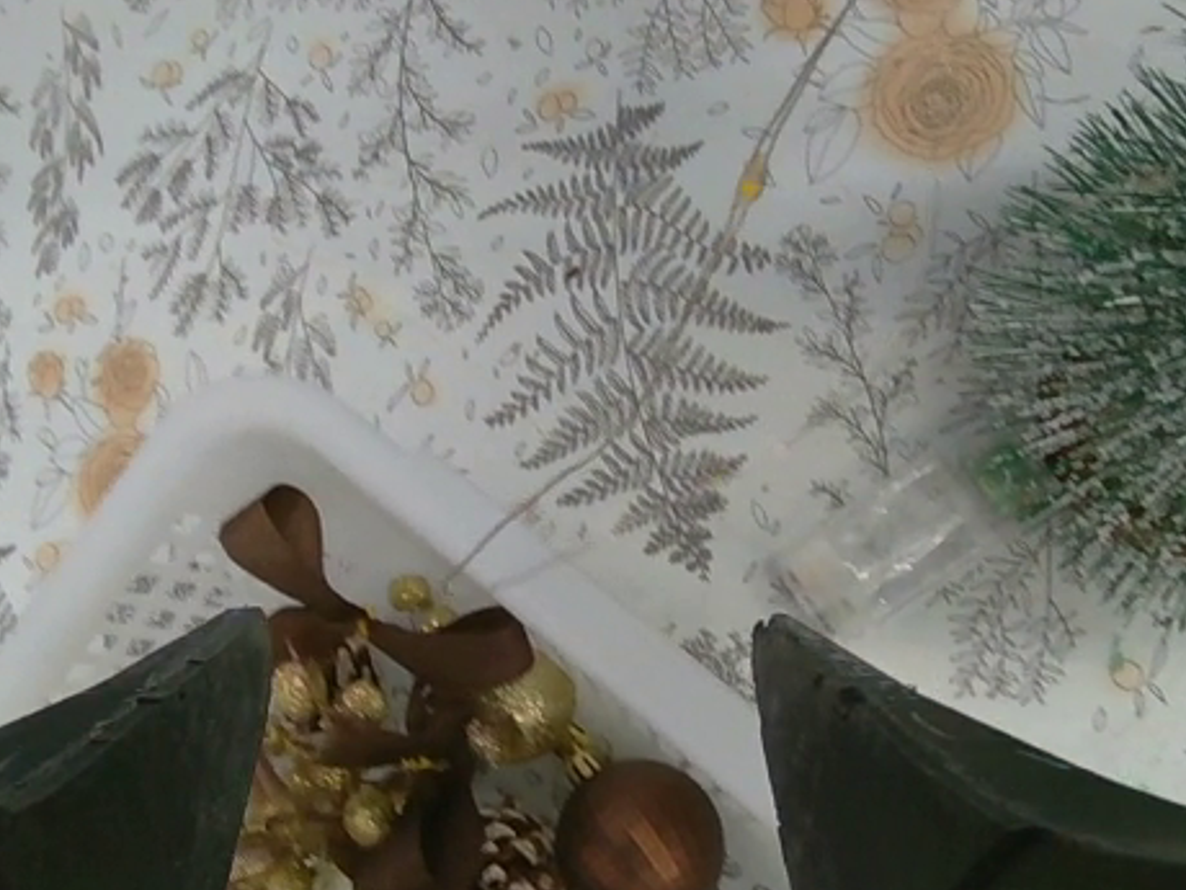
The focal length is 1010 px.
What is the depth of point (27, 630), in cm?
26.2
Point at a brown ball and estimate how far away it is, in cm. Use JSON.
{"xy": [638, 834], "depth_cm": 27.0}
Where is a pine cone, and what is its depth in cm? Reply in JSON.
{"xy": [519, 888], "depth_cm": 28.4}
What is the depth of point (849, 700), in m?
0.11
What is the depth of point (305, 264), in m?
0.37
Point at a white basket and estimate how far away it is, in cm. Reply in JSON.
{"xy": [145, 576], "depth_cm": 26.7}
